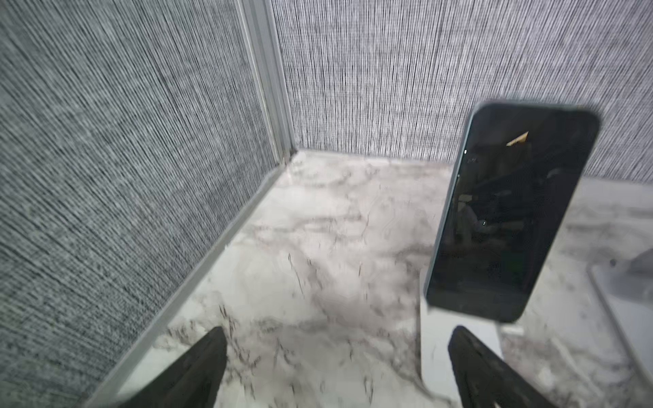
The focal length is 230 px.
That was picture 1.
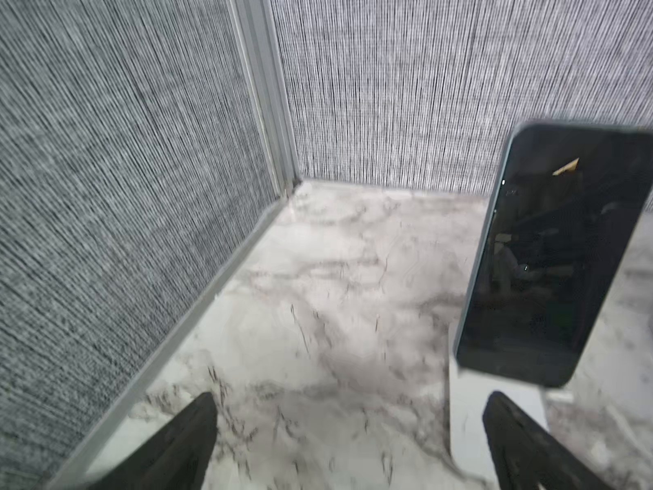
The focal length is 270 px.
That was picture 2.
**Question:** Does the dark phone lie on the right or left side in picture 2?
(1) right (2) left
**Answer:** (1) right

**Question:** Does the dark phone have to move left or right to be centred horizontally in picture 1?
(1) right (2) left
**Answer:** (2) left

